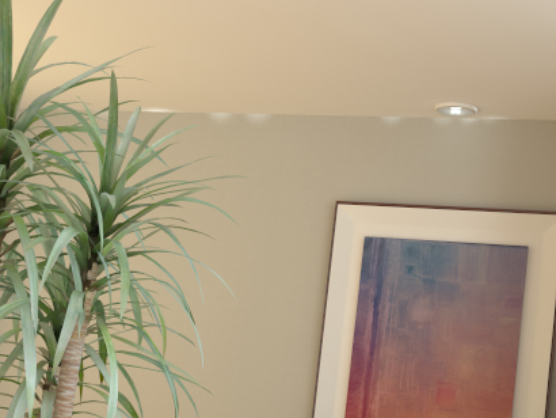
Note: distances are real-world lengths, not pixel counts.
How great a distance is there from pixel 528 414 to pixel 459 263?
0.91 meters

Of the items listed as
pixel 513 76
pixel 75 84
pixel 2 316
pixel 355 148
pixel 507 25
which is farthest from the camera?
pixel 355 148

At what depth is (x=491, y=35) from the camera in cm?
554

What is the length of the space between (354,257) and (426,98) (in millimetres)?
1001

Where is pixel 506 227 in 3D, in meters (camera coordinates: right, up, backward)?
(1.26, -0.11, -6.73)

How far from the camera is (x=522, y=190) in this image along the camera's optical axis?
267 inches

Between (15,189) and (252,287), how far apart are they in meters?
4.74

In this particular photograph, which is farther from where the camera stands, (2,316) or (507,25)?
(507,25)

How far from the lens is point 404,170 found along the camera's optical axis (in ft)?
23.0

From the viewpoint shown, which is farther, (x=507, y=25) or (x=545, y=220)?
(x=545, y=220)

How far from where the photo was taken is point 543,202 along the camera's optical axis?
6.73 metres

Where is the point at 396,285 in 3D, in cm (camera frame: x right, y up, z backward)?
(67, -44, -684)

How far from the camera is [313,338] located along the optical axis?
6960 millimetres

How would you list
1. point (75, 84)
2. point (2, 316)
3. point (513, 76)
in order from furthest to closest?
point (513, 76) → point (75, 84) → point (2, 316)

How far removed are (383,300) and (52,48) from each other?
2312mm

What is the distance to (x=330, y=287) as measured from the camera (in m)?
6.93

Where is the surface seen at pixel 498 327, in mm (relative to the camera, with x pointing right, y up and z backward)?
(1204, -655, -6622)

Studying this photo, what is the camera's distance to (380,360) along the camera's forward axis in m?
6.78

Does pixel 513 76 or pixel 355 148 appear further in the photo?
pixel 355 148

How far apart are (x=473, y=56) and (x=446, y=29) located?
39cm

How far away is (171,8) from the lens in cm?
561

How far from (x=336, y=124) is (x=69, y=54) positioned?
65.1 inches

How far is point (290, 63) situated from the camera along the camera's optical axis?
625 cm
